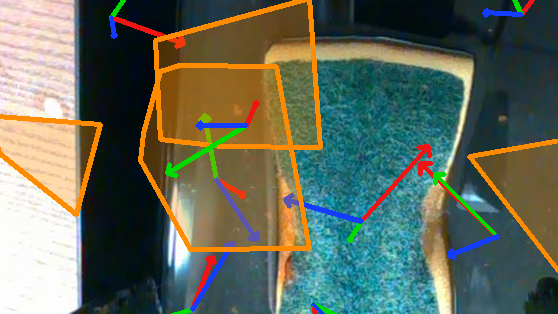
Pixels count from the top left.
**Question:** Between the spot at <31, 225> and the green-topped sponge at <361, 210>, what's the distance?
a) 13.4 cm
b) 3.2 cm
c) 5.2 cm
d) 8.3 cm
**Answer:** a

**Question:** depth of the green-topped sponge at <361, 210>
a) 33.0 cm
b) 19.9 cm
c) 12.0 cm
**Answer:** c

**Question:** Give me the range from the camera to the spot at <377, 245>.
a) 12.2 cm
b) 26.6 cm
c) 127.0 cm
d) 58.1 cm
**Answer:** a

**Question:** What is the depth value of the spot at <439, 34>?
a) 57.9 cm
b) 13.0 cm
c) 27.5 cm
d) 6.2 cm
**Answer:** b

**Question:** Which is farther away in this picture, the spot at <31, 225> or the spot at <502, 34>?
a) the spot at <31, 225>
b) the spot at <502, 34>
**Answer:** a

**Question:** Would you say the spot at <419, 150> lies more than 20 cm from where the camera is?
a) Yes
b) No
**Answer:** b

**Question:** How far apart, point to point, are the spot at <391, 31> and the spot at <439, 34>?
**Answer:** 1.4 cm.

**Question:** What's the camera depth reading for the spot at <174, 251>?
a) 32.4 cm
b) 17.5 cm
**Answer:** b

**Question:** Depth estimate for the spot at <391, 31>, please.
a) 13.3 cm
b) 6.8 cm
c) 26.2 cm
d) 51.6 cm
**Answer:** a

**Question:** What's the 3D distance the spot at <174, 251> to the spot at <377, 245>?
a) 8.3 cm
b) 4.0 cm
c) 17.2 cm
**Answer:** a

